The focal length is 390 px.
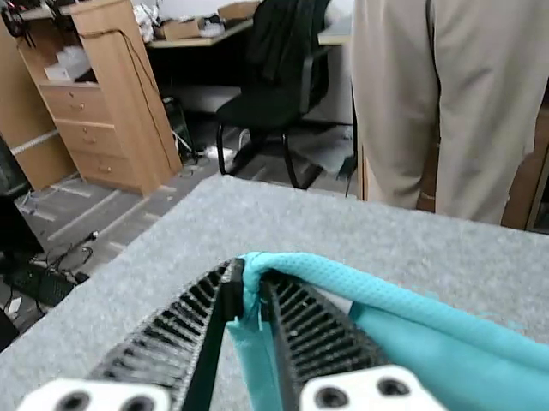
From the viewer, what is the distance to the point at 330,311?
0.10 metres

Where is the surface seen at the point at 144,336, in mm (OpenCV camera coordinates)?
(-27, 31, 89)

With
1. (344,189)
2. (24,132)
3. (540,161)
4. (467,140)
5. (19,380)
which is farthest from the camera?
(24,132)

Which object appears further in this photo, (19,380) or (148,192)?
(148,192)

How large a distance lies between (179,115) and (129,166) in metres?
0.46

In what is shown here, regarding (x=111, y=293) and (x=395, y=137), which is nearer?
(x=111, y=293)

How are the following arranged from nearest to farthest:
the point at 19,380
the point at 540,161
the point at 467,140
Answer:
the point at 19,380 → the point at 467,140 → the point at 540,161

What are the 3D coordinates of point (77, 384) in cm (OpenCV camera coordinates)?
(-3.4, 3.4, 7.2)

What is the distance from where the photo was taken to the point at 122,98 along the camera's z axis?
6.098 ft

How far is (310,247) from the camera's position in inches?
20.14

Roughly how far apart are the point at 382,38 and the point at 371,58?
49 millimetres

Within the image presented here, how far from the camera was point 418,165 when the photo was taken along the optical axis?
33.13 inches

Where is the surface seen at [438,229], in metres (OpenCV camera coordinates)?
(0.217, 0.036, 0.486)

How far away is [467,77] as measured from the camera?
654mm

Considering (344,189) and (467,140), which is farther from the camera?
(344,189)

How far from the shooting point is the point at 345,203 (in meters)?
0.57

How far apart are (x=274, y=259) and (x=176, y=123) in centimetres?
224.1

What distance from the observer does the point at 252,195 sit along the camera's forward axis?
63.9cm

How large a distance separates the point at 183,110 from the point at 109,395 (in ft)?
7.88

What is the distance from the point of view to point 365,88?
0.78m

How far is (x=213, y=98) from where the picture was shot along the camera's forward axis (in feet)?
7.71

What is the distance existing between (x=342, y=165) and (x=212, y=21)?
38.44 inches

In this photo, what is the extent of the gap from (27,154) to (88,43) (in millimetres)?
904
